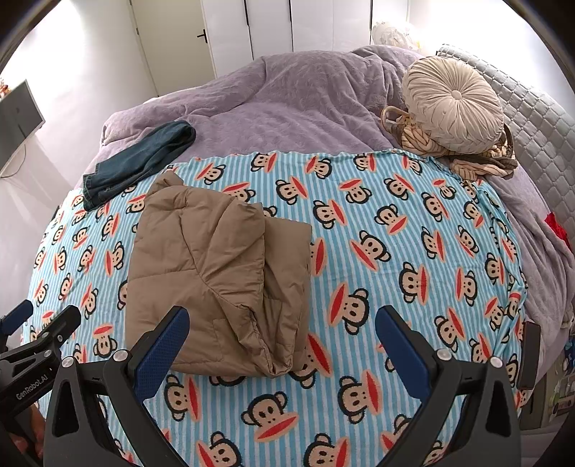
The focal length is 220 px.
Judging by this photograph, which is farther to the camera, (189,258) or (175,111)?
(175,111)

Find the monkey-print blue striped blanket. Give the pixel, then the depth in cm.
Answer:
(395,234), 42.6 cm

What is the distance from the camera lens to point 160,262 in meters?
0.283

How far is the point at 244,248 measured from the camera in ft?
0.937

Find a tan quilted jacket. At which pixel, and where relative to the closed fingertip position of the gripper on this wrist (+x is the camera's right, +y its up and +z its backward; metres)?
(219, 273), offset (-0.080, 0.000, -0.143)

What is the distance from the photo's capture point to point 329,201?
486 millimetres

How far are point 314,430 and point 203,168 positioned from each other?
0.636 m

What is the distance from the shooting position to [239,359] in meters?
0.266

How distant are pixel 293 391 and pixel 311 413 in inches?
1.88

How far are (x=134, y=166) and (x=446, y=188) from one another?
0.938 m

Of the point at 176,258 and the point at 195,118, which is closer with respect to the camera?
the point at 176,258

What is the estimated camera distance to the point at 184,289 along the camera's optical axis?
262mm

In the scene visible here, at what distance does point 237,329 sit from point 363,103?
32.77 inches

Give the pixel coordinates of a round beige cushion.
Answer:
(453, 104)

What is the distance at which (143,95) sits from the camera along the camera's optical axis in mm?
1760

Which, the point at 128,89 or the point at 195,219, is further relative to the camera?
the point at 128,89

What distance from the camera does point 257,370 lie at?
0.874 ft

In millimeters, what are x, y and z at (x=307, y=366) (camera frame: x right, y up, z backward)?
(40, -189, -305)

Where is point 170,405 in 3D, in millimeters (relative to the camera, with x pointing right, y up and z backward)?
(-184, -267, -259)

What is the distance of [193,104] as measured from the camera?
2.395ft
